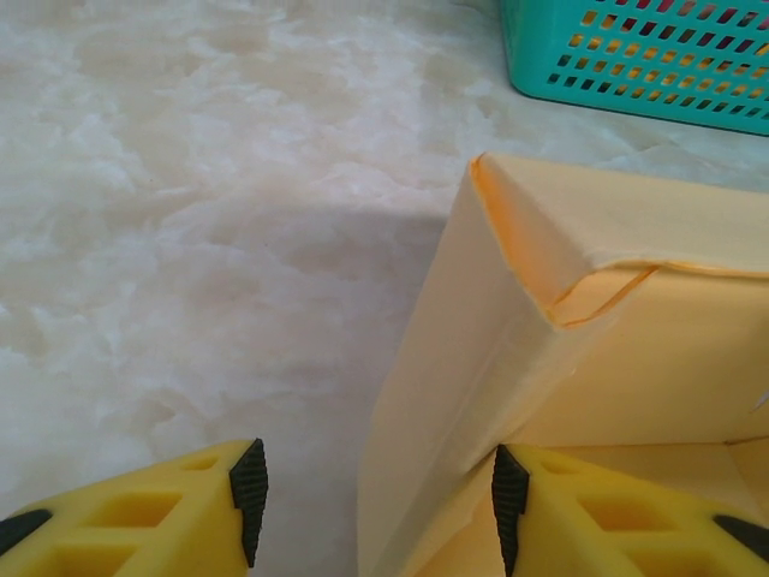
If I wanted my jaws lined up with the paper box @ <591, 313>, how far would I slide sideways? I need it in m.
Right 0.030 m
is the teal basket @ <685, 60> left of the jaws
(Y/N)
N
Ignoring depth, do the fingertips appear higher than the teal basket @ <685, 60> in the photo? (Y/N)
N
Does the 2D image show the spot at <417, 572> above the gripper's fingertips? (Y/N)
N
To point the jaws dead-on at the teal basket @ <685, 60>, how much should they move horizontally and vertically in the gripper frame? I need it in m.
Right 0.168 m; up 0.074 m
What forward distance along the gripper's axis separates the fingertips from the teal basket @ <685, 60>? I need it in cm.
22.0 cm
